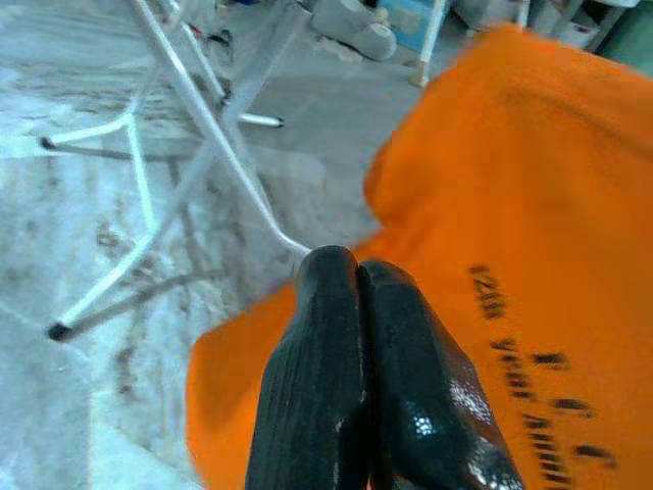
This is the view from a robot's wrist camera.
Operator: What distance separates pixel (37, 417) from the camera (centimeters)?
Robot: About 64.8 cm
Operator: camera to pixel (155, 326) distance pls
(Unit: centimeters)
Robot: About 78.0 cm
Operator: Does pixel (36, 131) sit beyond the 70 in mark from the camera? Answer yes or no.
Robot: No
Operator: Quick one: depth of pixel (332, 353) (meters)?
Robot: About 0.061 m
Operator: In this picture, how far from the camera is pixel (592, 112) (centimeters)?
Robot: About 21.2 cm
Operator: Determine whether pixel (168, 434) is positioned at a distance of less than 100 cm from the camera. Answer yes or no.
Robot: Yes
